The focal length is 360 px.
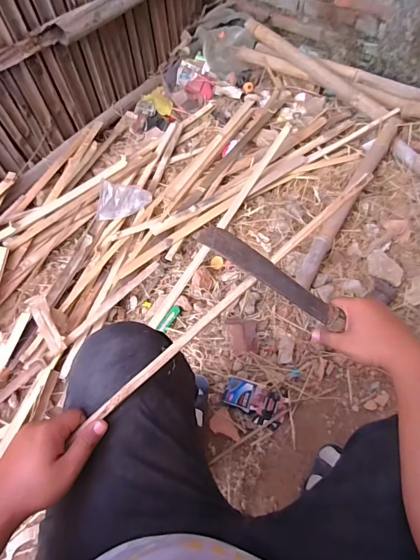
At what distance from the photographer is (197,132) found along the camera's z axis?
1.244 m

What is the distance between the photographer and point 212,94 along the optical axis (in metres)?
1.334

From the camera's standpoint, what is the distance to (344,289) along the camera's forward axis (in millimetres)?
948

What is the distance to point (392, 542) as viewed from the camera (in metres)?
0.383

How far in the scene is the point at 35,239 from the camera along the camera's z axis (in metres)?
1.009

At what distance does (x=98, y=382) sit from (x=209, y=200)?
70.5 cm

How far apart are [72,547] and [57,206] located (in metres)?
0.869

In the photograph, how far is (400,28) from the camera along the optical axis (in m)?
1.187

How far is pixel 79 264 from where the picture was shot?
998 millimetres

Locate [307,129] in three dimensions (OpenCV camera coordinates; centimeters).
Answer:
(32.1, -49.4, 119.6)

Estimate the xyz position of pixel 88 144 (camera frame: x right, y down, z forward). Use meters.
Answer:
(-0.389, -0.435, 1.163)

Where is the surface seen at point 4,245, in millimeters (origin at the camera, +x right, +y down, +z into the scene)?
(-551, -93, 976)

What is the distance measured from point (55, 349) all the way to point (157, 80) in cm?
104.9

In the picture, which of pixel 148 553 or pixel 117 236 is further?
pixel 117 236

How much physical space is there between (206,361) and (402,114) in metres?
1.004

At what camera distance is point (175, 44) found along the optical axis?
141.1 cm

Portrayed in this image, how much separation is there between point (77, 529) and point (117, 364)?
0.182m

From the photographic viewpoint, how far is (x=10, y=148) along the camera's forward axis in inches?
41.62

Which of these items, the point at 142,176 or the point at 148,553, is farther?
the point at 142,176

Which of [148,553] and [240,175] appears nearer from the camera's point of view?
[148,553]

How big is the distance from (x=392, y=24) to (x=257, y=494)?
4.739 ft

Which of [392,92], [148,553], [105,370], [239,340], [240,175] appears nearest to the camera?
[148,553]

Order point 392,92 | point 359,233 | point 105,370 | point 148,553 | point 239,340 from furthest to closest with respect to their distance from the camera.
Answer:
point 392,92 > point 359,233 > point 239,340 > point 105,370 > point 148,553
